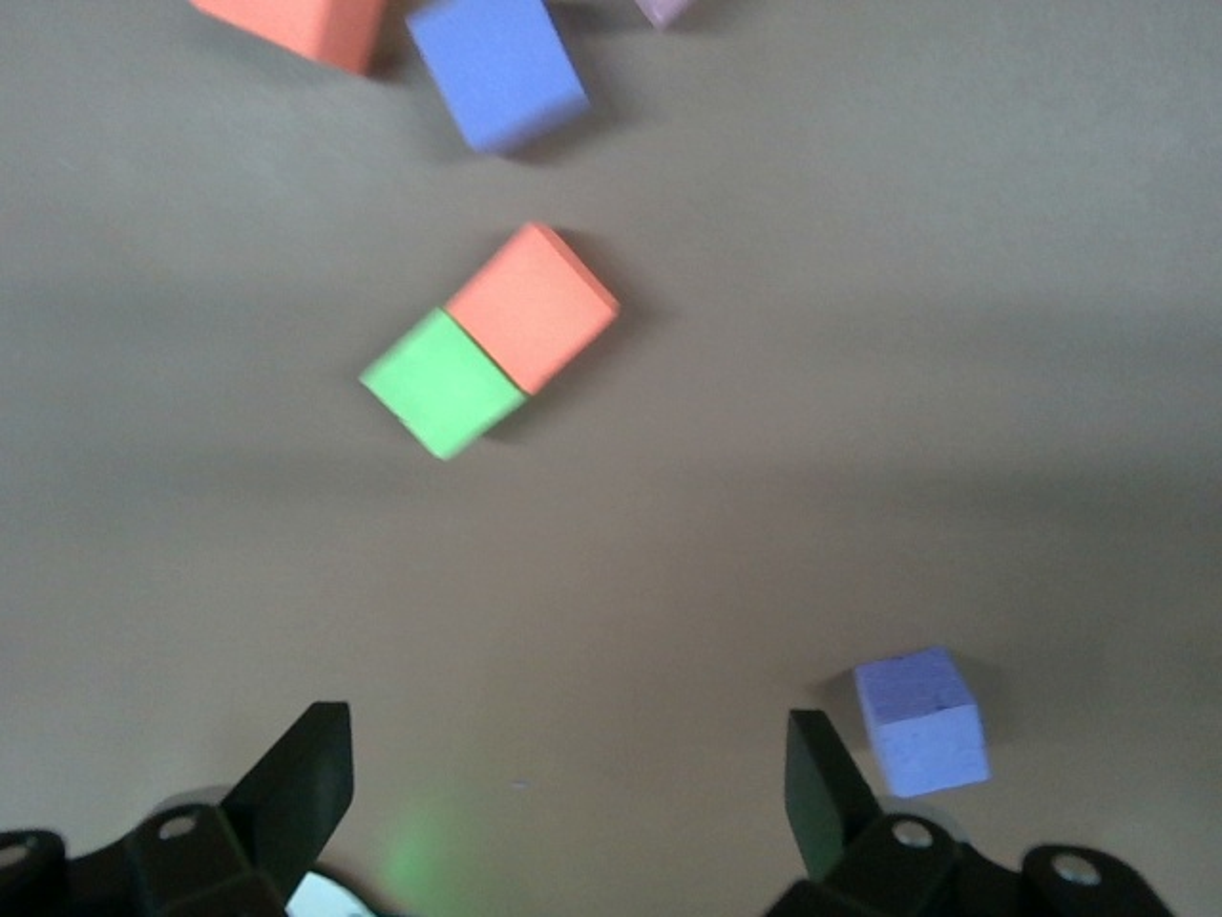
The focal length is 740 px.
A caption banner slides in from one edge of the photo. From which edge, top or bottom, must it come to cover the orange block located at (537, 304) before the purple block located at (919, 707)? Top.
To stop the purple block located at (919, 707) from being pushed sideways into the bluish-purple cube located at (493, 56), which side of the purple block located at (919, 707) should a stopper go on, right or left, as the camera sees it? Left.
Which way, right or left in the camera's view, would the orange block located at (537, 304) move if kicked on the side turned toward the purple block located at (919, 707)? Left.
